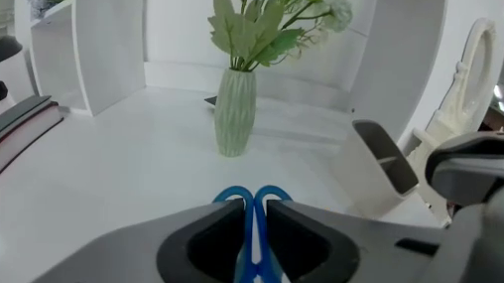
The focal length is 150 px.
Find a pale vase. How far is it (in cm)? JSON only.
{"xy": [234, 110], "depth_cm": 17.9}
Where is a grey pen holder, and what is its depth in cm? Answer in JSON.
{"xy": [385, 161], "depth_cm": 17.6}
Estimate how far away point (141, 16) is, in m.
0.320
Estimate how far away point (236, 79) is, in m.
0.167
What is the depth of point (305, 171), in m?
0.227
